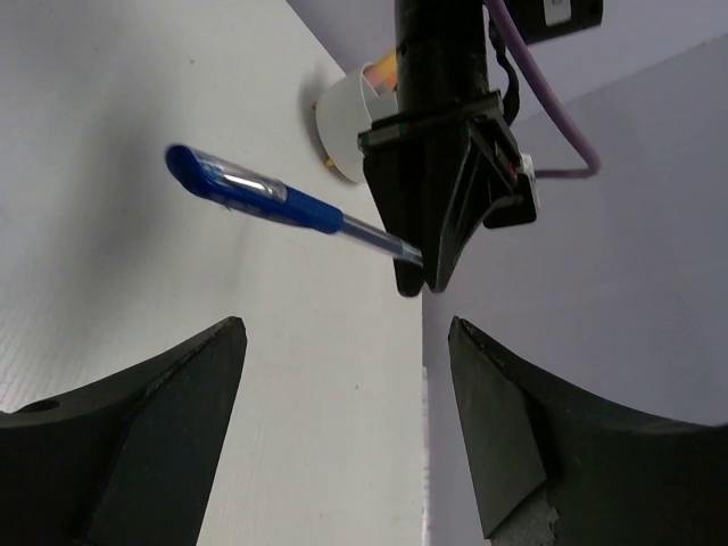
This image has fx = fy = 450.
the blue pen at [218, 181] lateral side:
left
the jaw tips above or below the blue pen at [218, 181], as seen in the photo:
below
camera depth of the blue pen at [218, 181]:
11 cm
